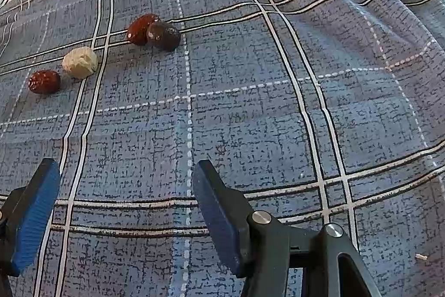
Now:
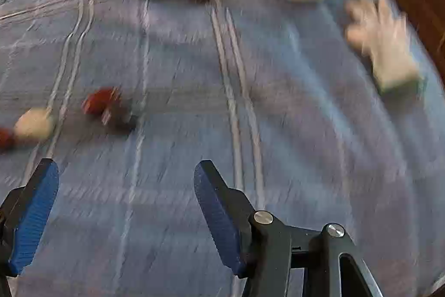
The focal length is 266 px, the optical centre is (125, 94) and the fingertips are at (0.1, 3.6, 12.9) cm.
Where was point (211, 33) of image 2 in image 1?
out of view
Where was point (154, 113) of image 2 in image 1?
[195, 29]
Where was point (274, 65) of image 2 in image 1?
out of view
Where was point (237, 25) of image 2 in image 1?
out of view
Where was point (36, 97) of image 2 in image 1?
[77, 44]
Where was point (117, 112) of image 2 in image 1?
[160, 31]
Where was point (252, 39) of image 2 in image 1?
out of view
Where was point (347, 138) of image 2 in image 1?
[376, 24]
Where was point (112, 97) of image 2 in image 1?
[153, 20]
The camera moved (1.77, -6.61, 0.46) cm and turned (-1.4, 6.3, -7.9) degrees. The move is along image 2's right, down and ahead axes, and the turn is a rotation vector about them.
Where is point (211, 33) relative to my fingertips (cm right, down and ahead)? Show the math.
In image 1: out of view, so can't triangulate
Depth by eye ≈ 24.3 cm
Right of the camera ≈ 8.4 cm
Down from the camera ≈ -5.9 cm
From the fingertips = (right, down, depth) − fingertips = (8.4, -5.9, 24.3) − (0.1, 3.6, 12.9) = (8.3, -9.5, 11.4) cm
Between the fingers? no
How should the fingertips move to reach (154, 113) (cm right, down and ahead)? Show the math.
In image 1: (195, 29)
Lens distortion: small
Without the rotation = (195, 29) rotated by (1.4, -6.3, 7.9) degrees = (173, 32)
Parallax in y = 32 − 113 = -81 px
Pixels from centre = 32 − 94 = -62 px
Depth = (focal length × move down − pixels from centre × move ahead) ÷ parallax = (266 × (-6.61) − (-62) × 0.46) ÷ (-81) = (-1758.26 − (-28.52)) ÷ (-81) = -1729.74 ÷ (-81) = 21.4 cm
Right of the camera = (x − centre x) × depth ÷ focal length = (154 − 125) × 21.4 ÷ 266 = 2.3 cm
Down from the camera = (y − centre y) × depth ÷ focal length = (113 − 94) × 21.4 ÷ 266 = 1.5 cm
From the fingertips = (right, down, depth) − fingertips = (2.3, 1.5, 21.4) − (0.1, 3.6, 12.9) = (2.2, -2.1, 8.5) cm
Between the fingers? no
